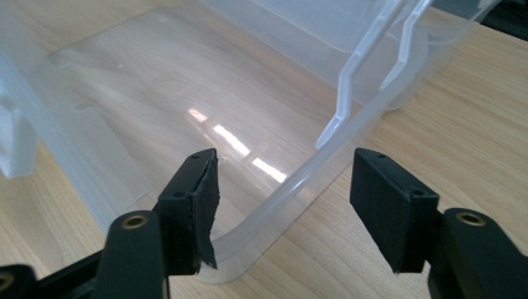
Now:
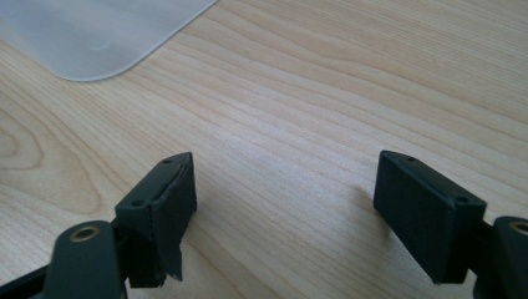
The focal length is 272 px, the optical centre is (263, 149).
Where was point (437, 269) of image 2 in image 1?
on the gripper
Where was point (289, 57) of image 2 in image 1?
out of view
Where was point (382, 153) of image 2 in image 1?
on the gripper
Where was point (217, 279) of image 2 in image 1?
out of view
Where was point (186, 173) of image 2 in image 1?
on the gripper
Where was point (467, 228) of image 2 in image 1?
on the gripper
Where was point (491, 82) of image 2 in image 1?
out of view
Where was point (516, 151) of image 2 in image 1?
out of view
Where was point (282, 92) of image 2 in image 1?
out of view
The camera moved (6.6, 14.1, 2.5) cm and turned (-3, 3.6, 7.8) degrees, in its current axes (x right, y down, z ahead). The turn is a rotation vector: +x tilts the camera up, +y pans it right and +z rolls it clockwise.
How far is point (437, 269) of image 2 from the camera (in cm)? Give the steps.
Match in image 1: it moves with the camera, so can't triangulate
Depth ≈ 6.4 cm
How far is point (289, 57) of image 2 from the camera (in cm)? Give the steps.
Match in image 1: out of view, so can't triangulate
Depth ≈ 14.8 cm
